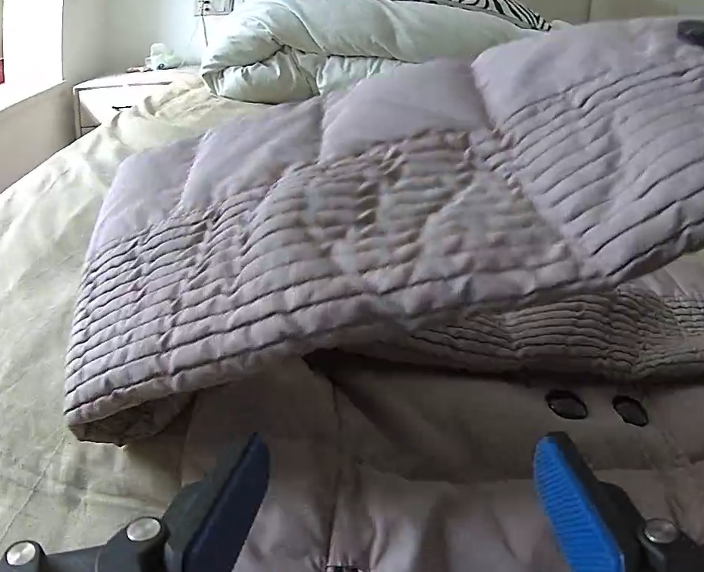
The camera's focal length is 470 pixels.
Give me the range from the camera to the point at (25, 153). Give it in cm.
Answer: It's roughly 124.9 cm from the lens.
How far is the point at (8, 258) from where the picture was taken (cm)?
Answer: The depth is 32.4 cm.
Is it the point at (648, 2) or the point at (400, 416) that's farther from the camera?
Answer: I think the point at (648, 2).
